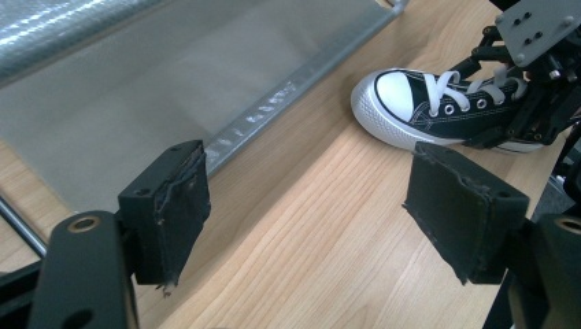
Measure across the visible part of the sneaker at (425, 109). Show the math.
Physical span ≈ 16.3 cm
Edge pixels: (354, 110), (518, 108)
Apparent span = √((518 - 354)² + (110 - 108)²) = 164 px
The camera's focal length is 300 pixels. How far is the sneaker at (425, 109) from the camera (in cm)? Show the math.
Depth = focal length × physical span / apparent span = 300 × 16.3 / 164 = 29.8 cm
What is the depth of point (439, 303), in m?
0.28
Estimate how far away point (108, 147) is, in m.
0.25
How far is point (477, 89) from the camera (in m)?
0.30
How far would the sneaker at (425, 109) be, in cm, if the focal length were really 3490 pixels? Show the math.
Depth = focal length × physical span / apparent span = 3490 × 16.3 / 164 = 346.9 cm
